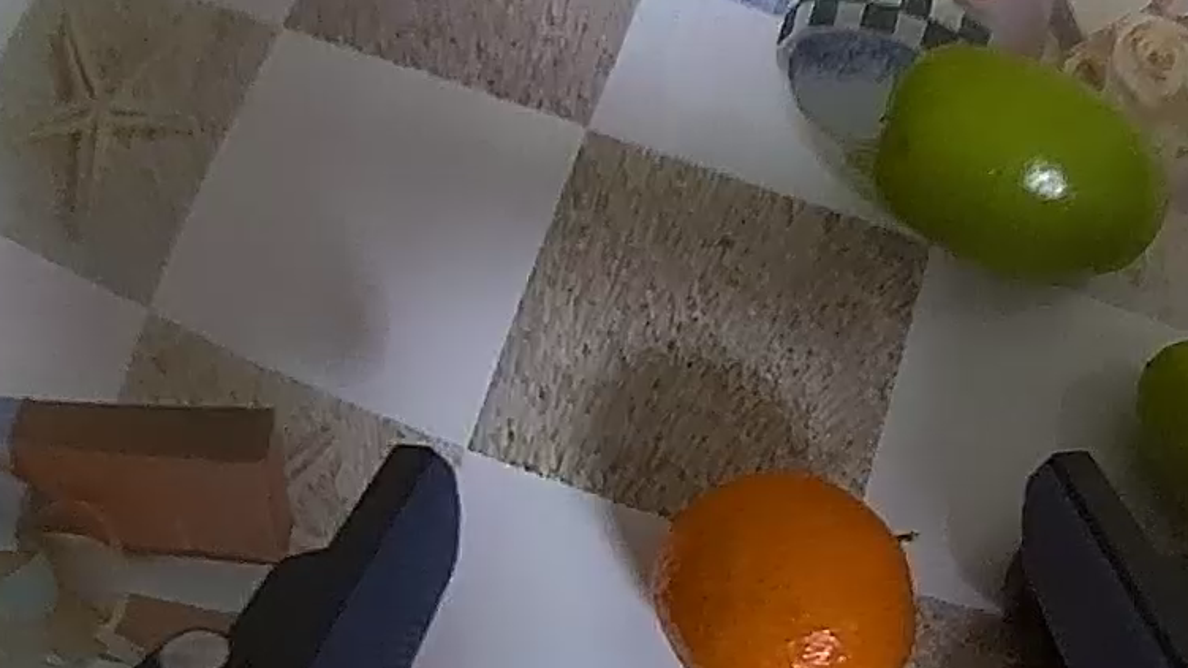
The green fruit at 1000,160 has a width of 3.5 cm.
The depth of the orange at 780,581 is 12.3 cm.
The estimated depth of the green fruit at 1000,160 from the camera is 15.1 cm.
